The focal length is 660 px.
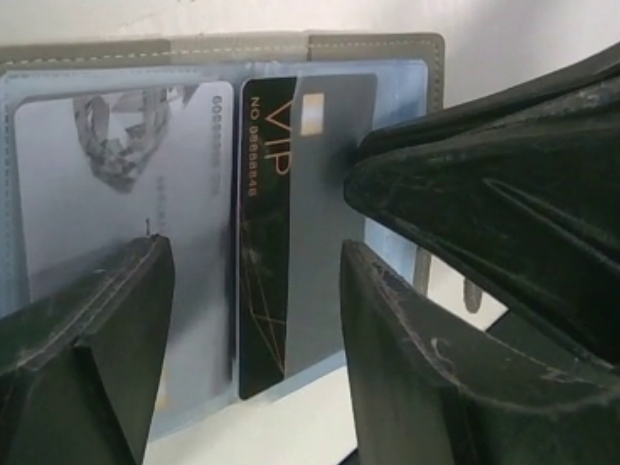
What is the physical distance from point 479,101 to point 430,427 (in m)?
0.136

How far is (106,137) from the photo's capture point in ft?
0.451

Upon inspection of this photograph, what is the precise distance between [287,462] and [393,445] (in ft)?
0.526

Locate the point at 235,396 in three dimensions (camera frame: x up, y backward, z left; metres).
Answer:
(-0.047, -0.194, 0.022)

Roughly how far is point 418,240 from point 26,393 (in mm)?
126

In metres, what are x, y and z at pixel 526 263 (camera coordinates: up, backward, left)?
(-0.008, -0.171, -0.054)

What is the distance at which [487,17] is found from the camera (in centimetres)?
23.1

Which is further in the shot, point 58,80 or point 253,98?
point 253,98

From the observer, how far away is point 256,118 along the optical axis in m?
0.166

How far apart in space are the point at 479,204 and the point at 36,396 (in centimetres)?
12.6

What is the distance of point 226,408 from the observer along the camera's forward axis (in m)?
0.198

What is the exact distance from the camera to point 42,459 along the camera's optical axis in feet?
0.234

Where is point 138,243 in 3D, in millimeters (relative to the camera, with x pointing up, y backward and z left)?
(-2, -132, 34)

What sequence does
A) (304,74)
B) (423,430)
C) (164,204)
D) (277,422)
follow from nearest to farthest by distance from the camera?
(423,430) < (164,204) < (304,74) < (277,422)

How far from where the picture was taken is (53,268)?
13.9 centimetres

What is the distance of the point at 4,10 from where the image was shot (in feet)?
0.412

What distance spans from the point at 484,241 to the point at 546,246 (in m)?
0.015

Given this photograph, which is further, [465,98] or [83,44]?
[465,98]

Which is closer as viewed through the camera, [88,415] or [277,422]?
[88,415]

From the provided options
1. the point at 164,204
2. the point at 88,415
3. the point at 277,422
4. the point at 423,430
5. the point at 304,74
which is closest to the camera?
the point at 423,430

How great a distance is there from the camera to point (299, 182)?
0.597 feet

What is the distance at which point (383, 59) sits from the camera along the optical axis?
19.6 centimetres

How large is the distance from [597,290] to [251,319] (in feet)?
0.281
